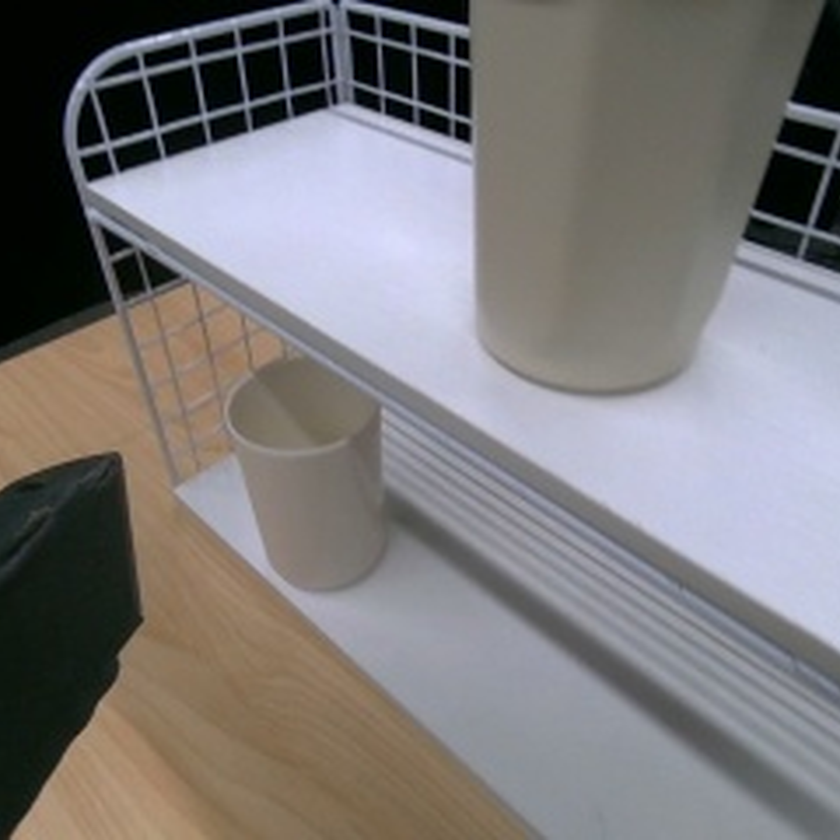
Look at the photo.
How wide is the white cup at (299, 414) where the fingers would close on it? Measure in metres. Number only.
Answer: 0.061
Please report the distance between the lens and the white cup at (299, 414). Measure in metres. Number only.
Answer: 0.388
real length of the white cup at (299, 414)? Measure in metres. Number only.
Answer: 0.116
